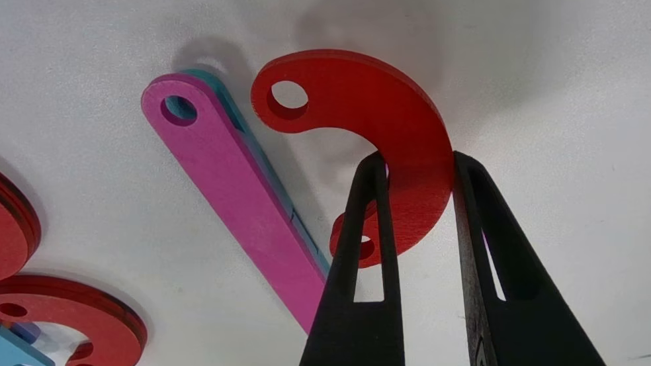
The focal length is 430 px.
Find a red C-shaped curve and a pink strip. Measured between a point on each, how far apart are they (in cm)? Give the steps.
Red C-shaped curve: at (369, 100), depth: about 10.9 cm
Pink strip: at (201, 139), depth: about 12.2 cm
Difference across the image: about 4.9 cm
Depth difference = 12.2 - 10.9 = 1.3 cm
Total distance = sqrt(difference across the image^2 + depth difference^2) = sqrt(4.9^2 + 1.3^2) = 5.1 cm
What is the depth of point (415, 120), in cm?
11.2
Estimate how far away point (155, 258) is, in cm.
16.9
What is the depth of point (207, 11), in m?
0.112
